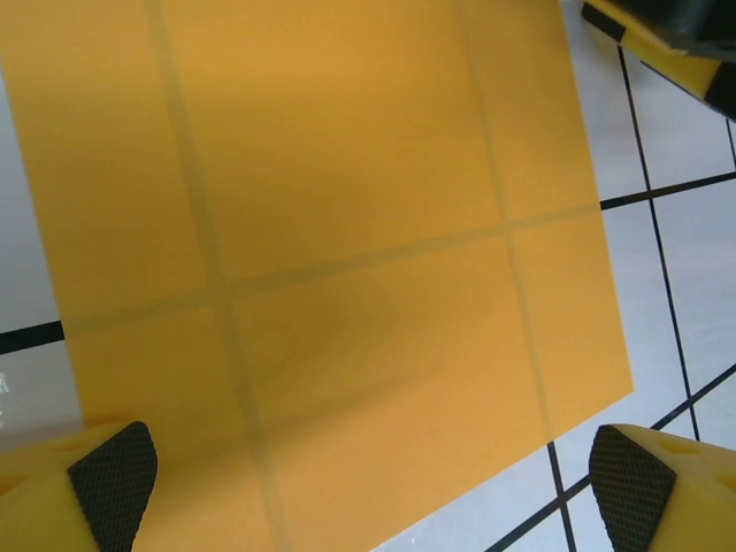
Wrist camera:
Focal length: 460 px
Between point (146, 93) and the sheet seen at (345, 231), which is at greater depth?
The sheet seen at (345, 231) is the more distant one.
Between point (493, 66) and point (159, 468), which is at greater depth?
Point (493, 66) is the more distant one.
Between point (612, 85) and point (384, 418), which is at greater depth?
Point (612, 85) is the more distant one.
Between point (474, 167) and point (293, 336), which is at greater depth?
Point (474, 167) is the more distant one.
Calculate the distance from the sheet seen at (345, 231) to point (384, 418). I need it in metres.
Looks like 0.053 m.
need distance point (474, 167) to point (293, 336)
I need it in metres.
Best guess: 0.084 m.
